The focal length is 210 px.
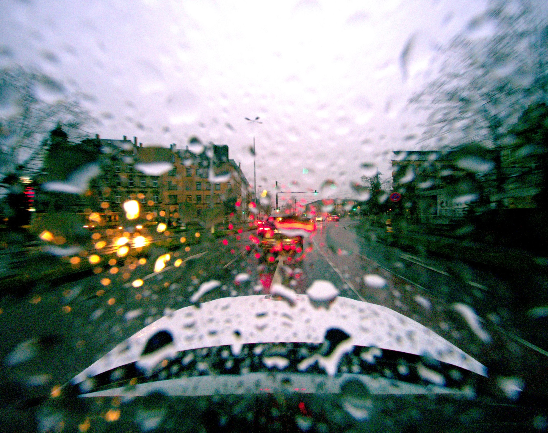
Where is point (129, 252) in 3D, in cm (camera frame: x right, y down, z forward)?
(-546, 133, 806)

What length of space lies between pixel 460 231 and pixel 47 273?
17.8 m

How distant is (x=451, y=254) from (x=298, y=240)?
5471 mm

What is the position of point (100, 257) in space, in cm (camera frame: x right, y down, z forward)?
(-621, 143, 762)

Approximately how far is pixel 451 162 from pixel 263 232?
41.1 feet

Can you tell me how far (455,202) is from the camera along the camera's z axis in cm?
2767

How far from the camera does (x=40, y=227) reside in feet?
97.9

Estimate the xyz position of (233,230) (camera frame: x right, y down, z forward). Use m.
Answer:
(-3.80, 1.31, 19.81)

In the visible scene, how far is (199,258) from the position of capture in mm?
7821

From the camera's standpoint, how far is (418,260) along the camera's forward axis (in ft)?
22.7

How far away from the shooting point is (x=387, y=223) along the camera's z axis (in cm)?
1340

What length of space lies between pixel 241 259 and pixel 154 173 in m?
53.1

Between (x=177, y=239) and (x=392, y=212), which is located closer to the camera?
(x=177, y=239)

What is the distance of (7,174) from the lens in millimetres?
18334

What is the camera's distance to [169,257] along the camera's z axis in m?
8.10

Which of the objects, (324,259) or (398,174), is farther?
(398,174)

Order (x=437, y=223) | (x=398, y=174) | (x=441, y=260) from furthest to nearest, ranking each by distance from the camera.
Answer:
1. (x=437, y=223)
2. (x=398, y=174)
3. (x=441, y=260)

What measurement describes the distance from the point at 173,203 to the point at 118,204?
1176cm

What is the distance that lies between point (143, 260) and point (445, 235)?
54.2 ft

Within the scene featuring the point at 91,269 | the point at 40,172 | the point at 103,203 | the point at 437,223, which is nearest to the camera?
the point at 91,269

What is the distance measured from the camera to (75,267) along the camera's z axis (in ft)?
18.6

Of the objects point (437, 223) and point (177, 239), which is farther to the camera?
point (437, 223)

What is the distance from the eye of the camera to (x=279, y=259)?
7544 millimetres
